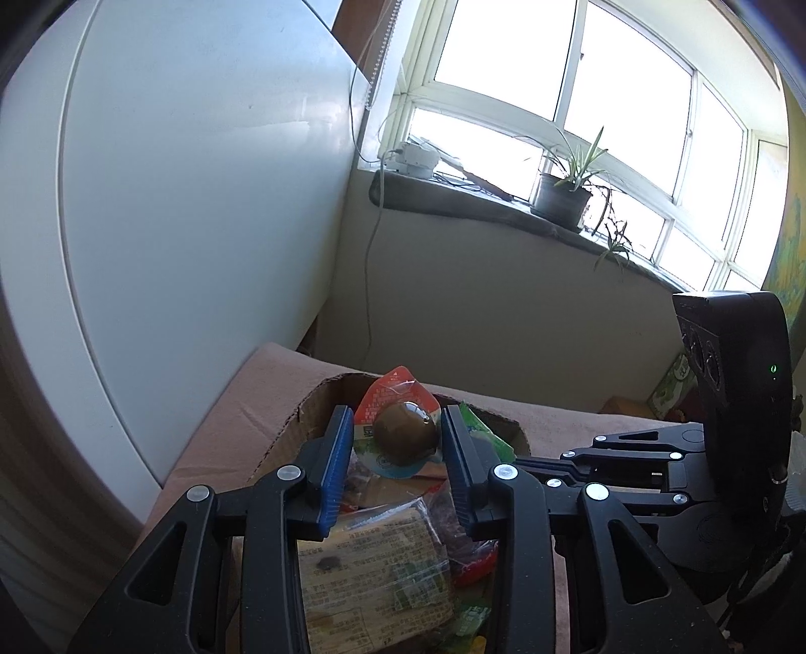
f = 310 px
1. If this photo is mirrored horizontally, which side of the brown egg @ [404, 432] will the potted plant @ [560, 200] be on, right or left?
Left.
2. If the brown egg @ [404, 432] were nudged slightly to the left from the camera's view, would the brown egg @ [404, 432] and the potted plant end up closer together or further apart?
Further apart.
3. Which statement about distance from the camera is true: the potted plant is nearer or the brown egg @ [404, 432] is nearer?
The brown egg is nearer.
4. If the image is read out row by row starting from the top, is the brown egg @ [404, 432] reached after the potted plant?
Yes.
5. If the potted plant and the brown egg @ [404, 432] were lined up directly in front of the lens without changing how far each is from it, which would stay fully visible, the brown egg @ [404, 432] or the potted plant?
The brown egg.
